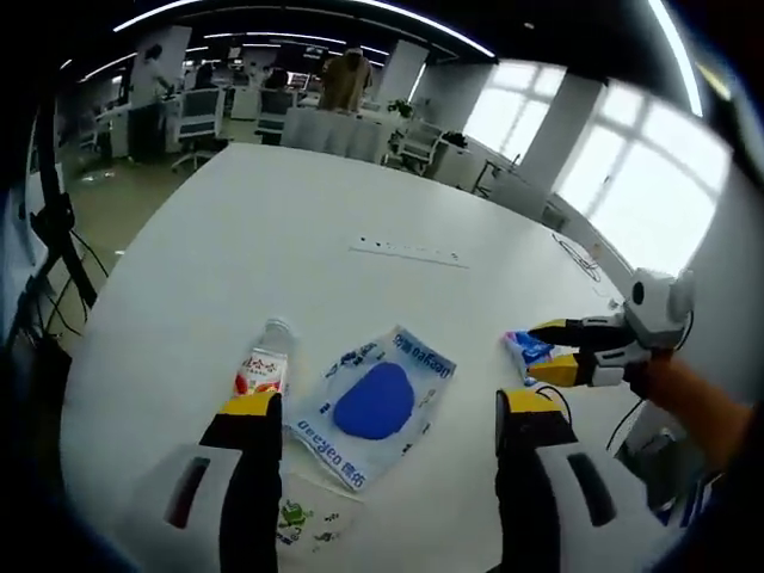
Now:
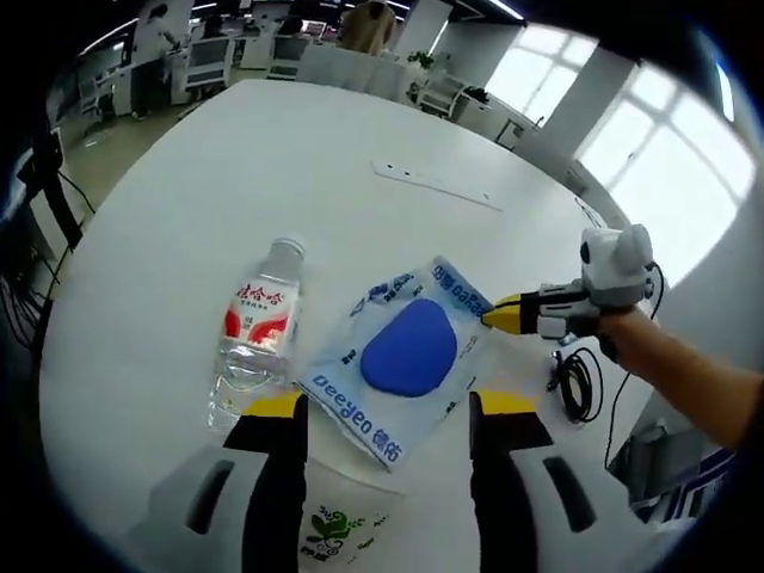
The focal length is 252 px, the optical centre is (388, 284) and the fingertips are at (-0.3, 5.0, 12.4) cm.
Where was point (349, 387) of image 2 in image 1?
[324, 430]
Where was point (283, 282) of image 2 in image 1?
[276, 355]
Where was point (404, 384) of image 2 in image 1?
[368, 430]
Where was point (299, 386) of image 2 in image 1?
[287, 428]
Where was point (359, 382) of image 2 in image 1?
[333, 427]
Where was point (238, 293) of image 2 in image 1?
[243, 363]
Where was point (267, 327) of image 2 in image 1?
[266, 387]
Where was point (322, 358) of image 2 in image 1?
[305, 409]
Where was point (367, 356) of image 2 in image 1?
[339, 408]
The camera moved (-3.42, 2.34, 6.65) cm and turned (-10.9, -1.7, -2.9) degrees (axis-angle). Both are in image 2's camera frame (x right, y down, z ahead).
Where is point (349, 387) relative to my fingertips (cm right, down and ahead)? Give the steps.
Same point in image 1: (324, 430)
Lens distortion: too large to triangulate
Depth by eye ≈ 17.8 cm
Right of the camera ≈ -3.0 cm
Down from the camera ≈ 7.8 cm
From the fingertips = (right, down, depth) − fingertips = (-3.0, 7.8, 17.8) − (-0.3, 5.0, 12.4) = (-2.7, 2.8, 5.4) cm
If I closed now, would that point be between the fingertips? no
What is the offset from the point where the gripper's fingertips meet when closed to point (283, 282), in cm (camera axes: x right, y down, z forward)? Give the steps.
Same point in image 1: (276, 355)
Lens distortion: too large to triangulate
Depth by eye ≈ 17.0 cm
Right of the camera ≈ -7.6 cm
Down from the camera ≈ -0.1 cm
From the fingertips = (right, down, depth) − fingertips = (-7.6, -0.1, 17.0) − (-0.3, 5.0, 12.4) = (-7.3, -5.1, 4.6) cm
If I closed now, would that point be between the fingertips? no
